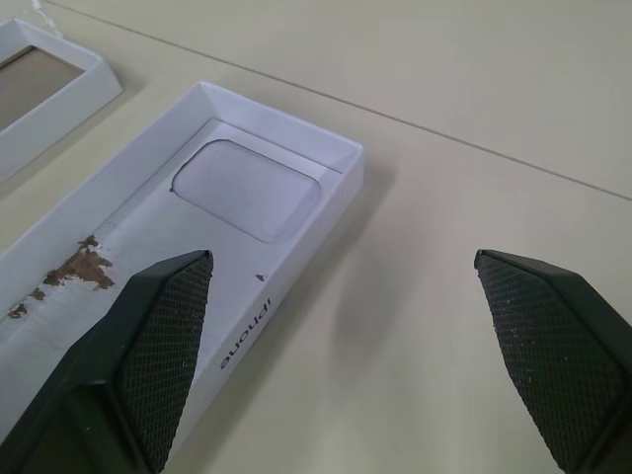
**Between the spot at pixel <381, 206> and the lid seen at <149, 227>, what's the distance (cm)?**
12.7 cm.

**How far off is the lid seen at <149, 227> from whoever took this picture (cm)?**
21.5 cm.

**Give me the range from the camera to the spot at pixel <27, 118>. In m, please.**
0.251 m.

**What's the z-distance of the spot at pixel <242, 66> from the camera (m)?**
0.277 m.

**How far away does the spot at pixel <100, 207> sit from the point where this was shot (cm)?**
21.5 cm.

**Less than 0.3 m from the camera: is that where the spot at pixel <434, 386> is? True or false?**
True.

